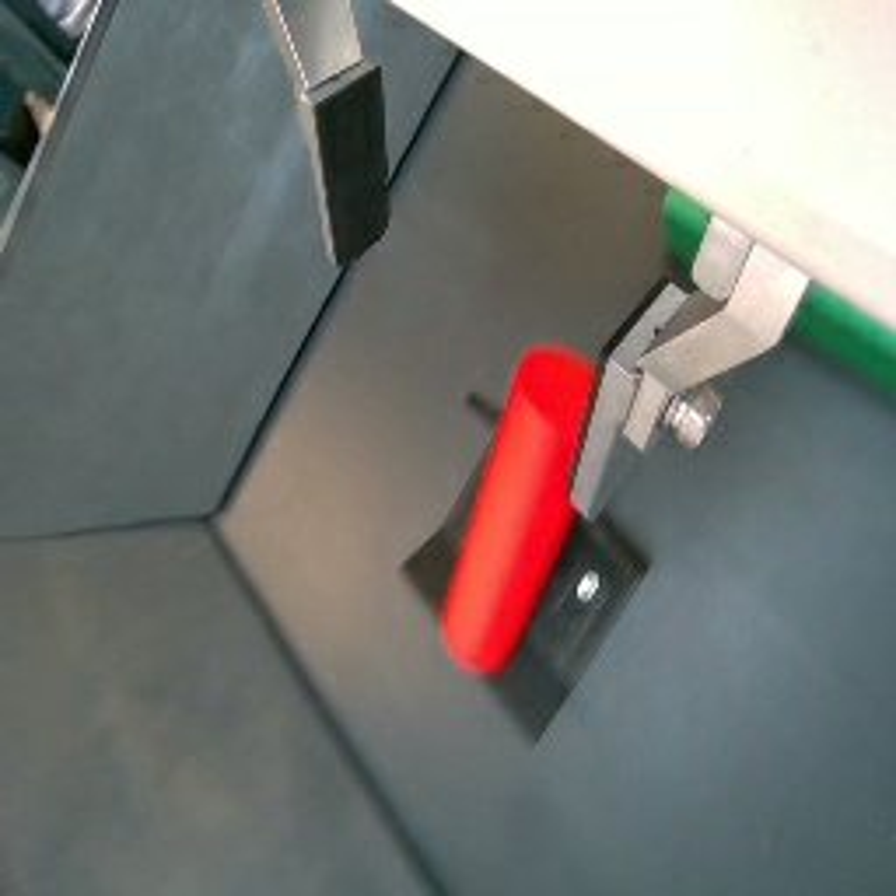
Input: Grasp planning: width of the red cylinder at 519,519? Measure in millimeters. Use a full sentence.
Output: The real width of the red cylinder at 519,519 is roughly 49 mm.
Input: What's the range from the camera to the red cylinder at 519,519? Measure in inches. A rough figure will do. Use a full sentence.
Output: In this image, the depth of the red cylinder at 519,519 is roughly 11 in.
